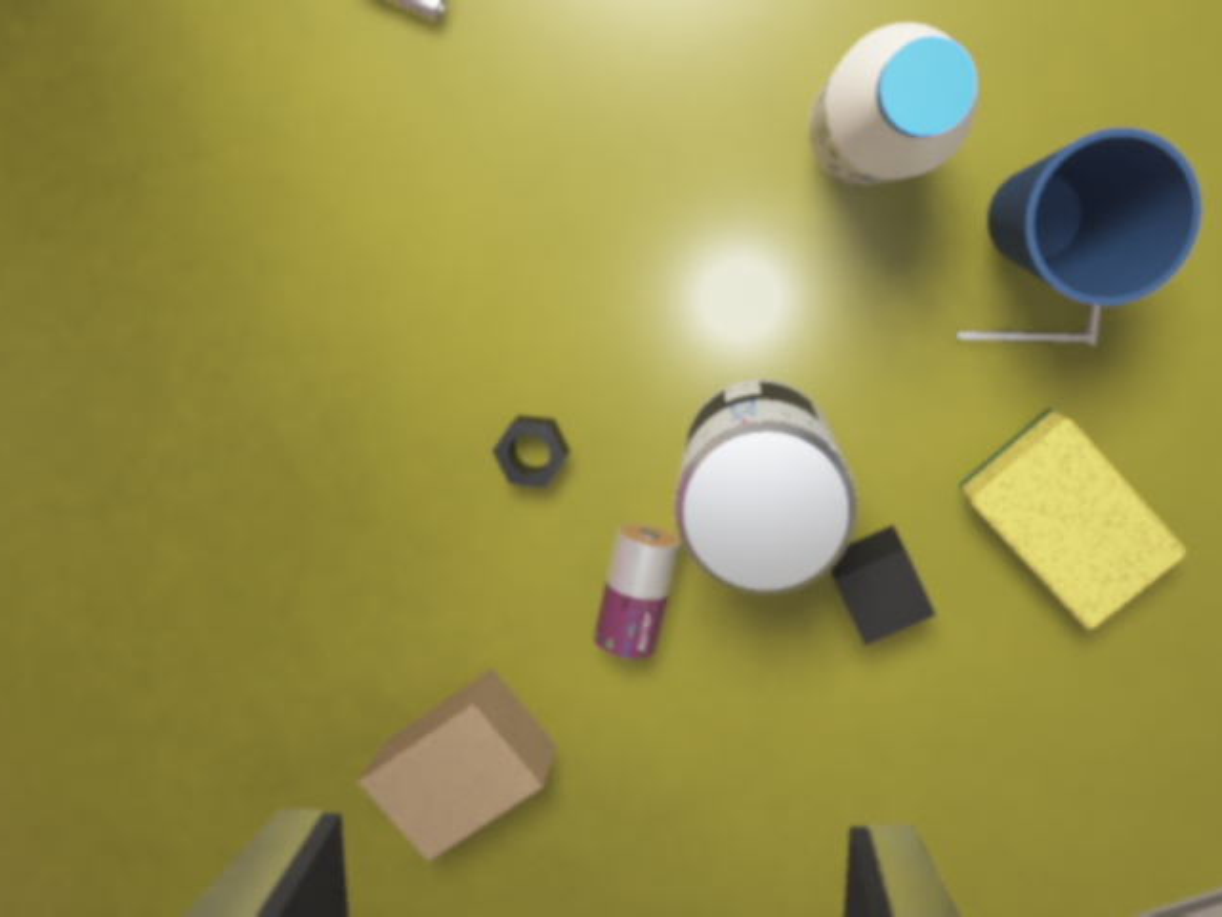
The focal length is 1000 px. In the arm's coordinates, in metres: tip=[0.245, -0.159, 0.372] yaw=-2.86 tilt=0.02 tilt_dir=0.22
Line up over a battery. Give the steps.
Battery: pixel (636, 591)
Going straight down, the gripper lands at: (700, 355)
Offset right in the image ≈ -0.027 m
Offset up in the image ≈ -0.113 m
Image right, in the arm's axes = (cos(yaw), sin(yaw)) = (cos(-2.86), sin(-2.86)) = (-0.961, -0.278)
Image up, in the arm's axes = (-sin(yaw), cos(yaw)) = (0.278, -0.961)
Move = offset right * image right + offset up * image up = -0.027 * (-0.961, -0.278) + (-0.113) * (0.278, -0.961) = (-0.005, 0.116) m
New position = tip + move = (0.245, -0.159) + (-0.005, 0.116) = (0.240, -0.043) m
Length of the move = sqrt((-0.005)^2 + 0.116^2) = 0.116 m
Lined up before moving (within 0.02 m)? 0.116 >= 0.02, so no
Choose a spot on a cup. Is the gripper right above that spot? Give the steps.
Cup: pixel (1100, 216)
Going straight down, the gripper lands at: (700, 355)
Offset right in the image ≈ 0.181 m
Offset up in the image ≈ 0.072 m
Image right, in the arm's axes = (cos(yaw), sin(yaw)) = (cos(-2.86), sin(-2.86)) = (-0.961, -0.278)
Image up, in the arm's axes = (-sin(yaw), cos(yaw)) = (0.278, -0.961)
Move = offset right * image right + offset up * image up = 0.181 * (-0.961, -0.278) + 0.072 * (0.278, -0.961) = (-0.154, -0.120) m
New position = tip + move = (0.245, -0.159) + (-0.154, -0.120) = (0.091, -0.279) m
Length of the move = sqrt((-0.154)^2 + (-0.120)^2) = 0.195 m
Lined up (within 0.02 m)? 0.195 >= 0.02, so no
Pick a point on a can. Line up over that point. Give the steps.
Can: pixel (762, 490)
Going straight down, the gripper lands at: (700, 355)
Offset right in the image ≈ 0.030 m
Offset up in the image ≈ -0.038 m
Image right, in the arm's axes = (cos(yaw), sin(yaw)) = (cos(-2.86), sin(-2.86)) = (-0.961, -0.278)
Image up, in the arm's axes = (-sin(yaw), cos(yaw)) = (0.278, -0.961)
Move = offset right * image right + offset up * image up = 0.030 * (-0.961, -0.278) + (-0.038) * (0.278, -0.961) = (-0.039, 0.028) m
New position = tip + move = (0.245, -0.159) + (-0.039, 0.028) = (0.206, -0.131) m
Length of the move = sqrt((-0.039)^2 + 0.028^2) = 0.048 m
Lined up before moving (within 0.02 m)? 0.048 >= 0.02, so no
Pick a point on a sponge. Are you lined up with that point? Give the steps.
Sponge: pixel (1072, 518)
Going straight down, the gripper lands at: (700, 355)
Offset right in the image ≈ 0.182 m
Offset up in the image ≈ -0.069 m
Image right, in the arm's axes = (cos(yaw), sin(yaw)) = (cos(-2.86), sin(-2.86)) = (-0.961, -0.278)
Image up, in the arm's axes = (-sin(yaw), cos(yaw)) = (0.278, -0.961)
Move = offset right * image right + offset up * image up = 0.182 * (-0.961, -0.278) + (-0.069) * (0.278, -0.961) = (-0.194, 0.016) m
New position = tip + move = (0.245, -0.159) + (-0.194, 0.016) = (0.051, -0.143) m
Length of the move = sqrt((-0.194)^2 + 0.016^2) = 0.195 m
Lined up (within 0.02 m)? 0.195 >= 0.02, so no
